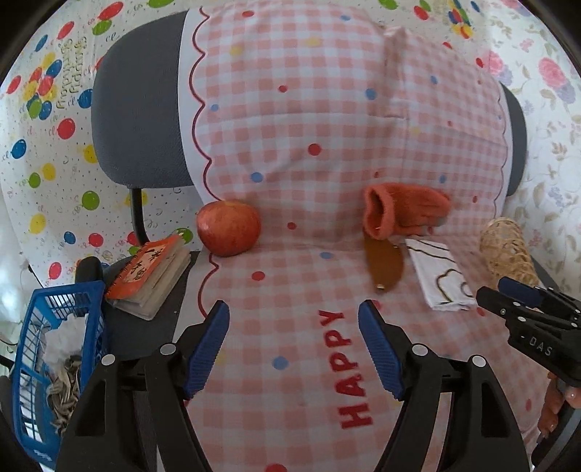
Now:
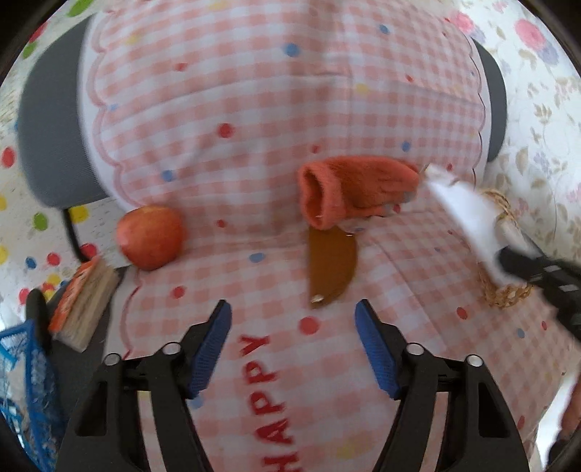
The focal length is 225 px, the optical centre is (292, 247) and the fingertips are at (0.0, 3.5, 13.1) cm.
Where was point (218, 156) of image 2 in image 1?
[304, 169]
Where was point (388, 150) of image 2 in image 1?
[429, 181]
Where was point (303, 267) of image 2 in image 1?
[364, 265]
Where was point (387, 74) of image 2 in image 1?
[433, 119]
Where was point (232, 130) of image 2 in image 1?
[319, 150]
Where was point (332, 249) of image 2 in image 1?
[384, 255]
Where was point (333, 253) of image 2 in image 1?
[385, 257]
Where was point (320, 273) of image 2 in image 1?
[378, 271]
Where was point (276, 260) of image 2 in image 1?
[342, 258]
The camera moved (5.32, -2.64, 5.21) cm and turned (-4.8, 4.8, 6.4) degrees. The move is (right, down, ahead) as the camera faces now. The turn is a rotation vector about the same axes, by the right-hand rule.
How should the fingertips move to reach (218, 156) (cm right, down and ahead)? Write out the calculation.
Match in image 1: (304, 169)
Lens distortion: too large to triangulate
Depth by eye ≈ 19.7 cm
Right of the camera ≈ -7.2 cm
Down from the camera ≈ -8.8 cm
From the fingertips = (right, down, depth) - fingertips = (-7.2, -8.8, 19.7) - (0.0, 3.5, 13.1) = (-7.2, -12.3, 6.6) cm
Between the fingers? no
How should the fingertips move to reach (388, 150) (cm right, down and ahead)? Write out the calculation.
Match in image 1: (429, 181)
Lens distortion: too large to triangulate
Depth by eye ≈ 24.5 cm
Right of the camera ≈ 12.1 cm
Down from the camera ≈ -12.2 cm
From the fingertips = (right, down, depth) - fingertips = (12.1, -12.2, 24.5) - (0.0, 3.5, 13.1) = (12.1, -15.7, 11.4) cm
Between the fingers? no
